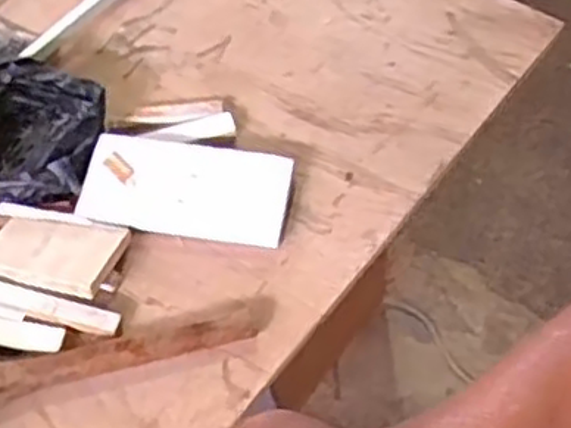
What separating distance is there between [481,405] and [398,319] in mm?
1212

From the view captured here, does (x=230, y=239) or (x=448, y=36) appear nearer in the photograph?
(x=230, y=239)

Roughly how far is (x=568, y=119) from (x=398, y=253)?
0.572m

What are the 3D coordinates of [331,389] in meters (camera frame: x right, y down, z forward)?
(0.083, 0.311, 1.567)

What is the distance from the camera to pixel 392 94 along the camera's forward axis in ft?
3.284

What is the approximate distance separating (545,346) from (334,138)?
1.918ft

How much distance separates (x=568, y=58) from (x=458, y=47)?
0.911 meters

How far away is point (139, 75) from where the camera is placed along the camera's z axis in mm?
1052

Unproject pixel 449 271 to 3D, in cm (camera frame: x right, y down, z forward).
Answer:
(31.2, 10.9, 166.4)

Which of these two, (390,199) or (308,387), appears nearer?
(390,199)

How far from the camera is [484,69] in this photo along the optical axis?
3.318 feet

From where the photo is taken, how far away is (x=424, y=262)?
165.7 cm

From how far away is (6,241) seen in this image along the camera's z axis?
34.50 inches

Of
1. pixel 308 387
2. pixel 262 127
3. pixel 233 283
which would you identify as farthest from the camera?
pixel 308 387

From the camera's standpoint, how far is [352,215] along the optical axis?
0.918 meters

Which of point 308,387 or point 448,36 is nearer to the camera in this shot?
point 448,36

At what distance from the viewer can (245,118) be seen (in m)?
0.986

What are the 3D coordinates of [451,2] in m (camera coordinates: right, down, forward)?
(0.201, -0.257, 1.058)

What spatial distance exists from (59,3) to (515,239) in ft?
3.249

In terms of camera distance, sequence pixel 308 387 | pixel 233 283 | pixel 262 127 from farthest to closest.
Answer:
pixel 308 387, pixel 262 127, pixel 233 283

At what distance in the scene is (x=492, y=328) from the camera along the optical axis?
1625 millimetres

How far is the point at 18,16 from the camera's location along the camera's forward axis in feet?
3.630

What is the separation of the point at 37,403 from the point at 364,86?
489mm
